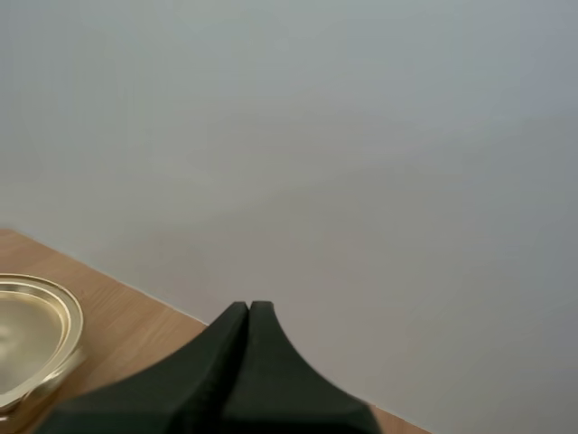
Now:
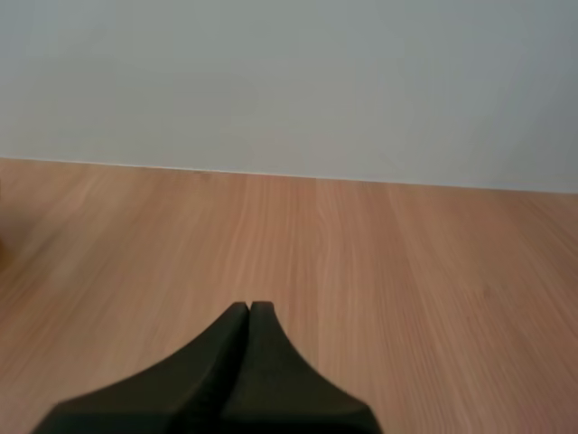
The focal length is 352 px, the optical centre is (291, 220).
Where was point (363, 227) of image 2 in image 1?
out of view
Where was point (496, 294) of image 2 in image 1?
out of view
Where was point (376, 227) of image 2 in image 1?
out of view
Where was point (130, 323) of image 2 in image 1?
out of view
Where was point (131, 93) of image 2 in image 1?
[216, 271]
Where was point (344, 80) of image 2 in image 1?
[397, 332]
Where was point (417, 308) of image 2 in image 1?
out of view
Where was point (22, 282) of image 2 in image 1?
out of view
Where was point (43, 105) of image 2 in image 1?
[147, 252]
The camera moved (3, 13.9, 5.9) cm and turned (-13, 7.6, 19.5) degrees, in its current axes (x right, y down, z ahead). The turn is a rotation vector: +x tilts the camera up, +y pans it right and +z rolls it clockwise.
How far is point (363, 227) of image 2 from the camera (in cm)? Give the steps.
Same point in image 1: out of view, so can't triangulate
Depth by eye ≈ 35.1 cm
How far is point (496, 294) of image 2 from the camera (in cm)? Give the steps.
Same point in image 1: out of view, so can't triangulate
Depth by eye ≈ 28.9 cm
